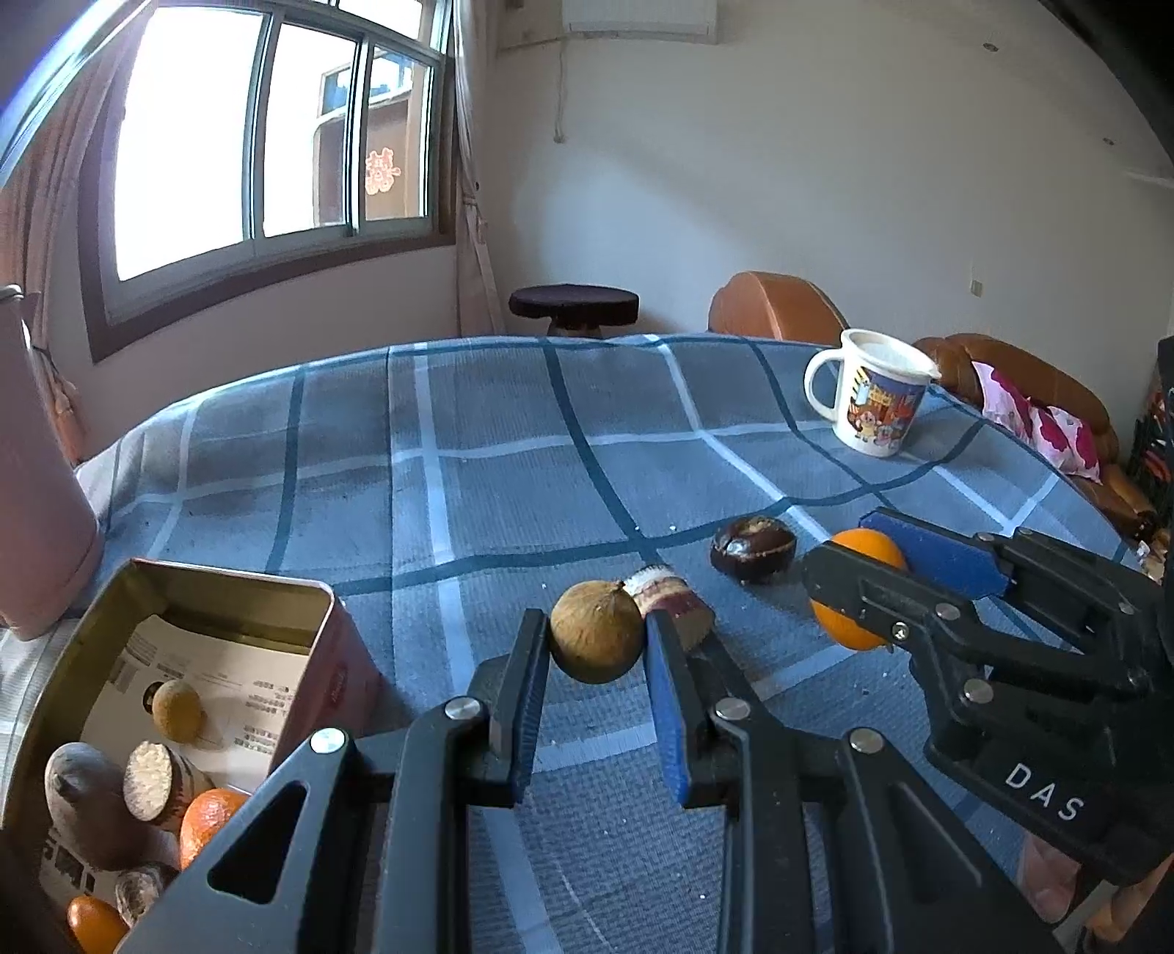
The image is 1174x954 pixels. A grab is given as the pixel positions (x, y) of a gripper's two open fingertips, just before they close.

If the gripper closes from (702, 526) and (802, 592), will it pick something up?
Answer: Yes

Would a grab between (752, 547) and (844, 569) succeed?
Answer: No

